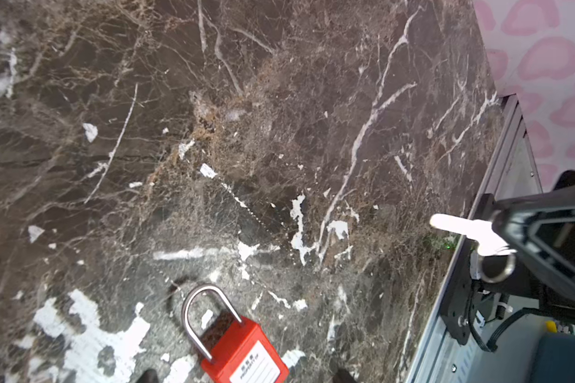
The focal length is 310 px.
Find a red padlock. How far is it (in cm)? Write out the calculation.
Pixel: (245, 367)
Opposite edges: (206, 371), (260, 326)
Apparent size = √((260 - 206)² + (371 - 326)²) = 70 px
True size ≈ 4.0 cm
Distance = focal length · true size / apparent size = 310 · 4.0 / 70 = 17.7 cm
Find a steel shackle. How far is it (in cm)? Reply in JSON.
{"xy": [201, 288], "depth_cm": 17.9}
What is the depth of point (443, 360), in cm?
37.2
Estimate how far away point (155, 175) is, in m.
0.18
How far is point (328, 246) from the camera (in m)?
0.26
